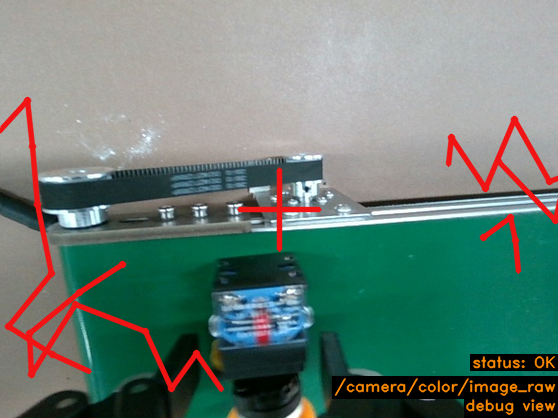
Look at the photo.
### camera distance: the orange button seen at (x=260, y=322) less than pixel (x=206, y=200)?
yes

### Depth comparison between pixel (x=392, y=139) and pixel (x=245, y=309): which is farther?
pixel (x=392, y=139)

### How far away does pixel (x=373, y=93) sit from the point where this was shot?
around 21.7cm

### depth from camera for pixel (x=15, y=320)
around 21.6cm

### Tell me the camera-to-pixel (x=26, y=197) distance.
around 20.0cm

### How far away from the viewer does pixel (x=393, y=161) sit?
around 23.0cm

